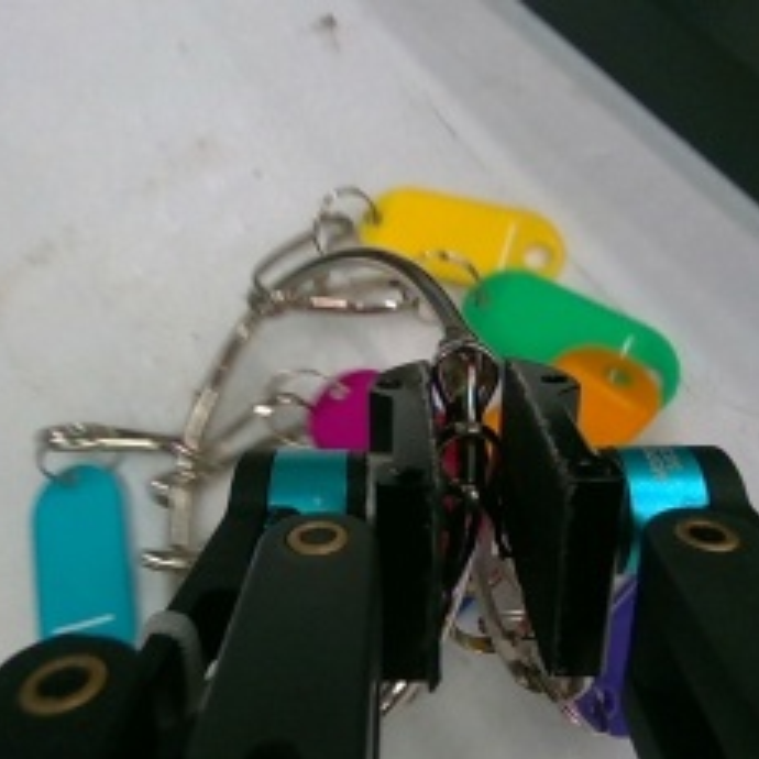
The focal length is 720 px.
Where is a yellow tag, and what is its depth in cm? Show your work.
Position in the image: (453, 232)
Opposite edges: (365, 221), (562, 261)
Apparent size = sqrt((562 - 365)^2 + (261 - 221)^2) = 201 px
Physical size ≈ 4.8 cm
Depth = focal length * physical size / apparent size = 720 * 4.8 / 201 = 17.2 cm
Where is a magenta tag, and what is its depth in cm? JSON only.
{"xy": [341, 404], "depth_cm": 15.0}
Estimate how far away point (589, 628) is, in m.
0.08
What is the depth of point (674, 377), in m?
0.15
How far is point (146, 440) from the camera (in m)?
0.17
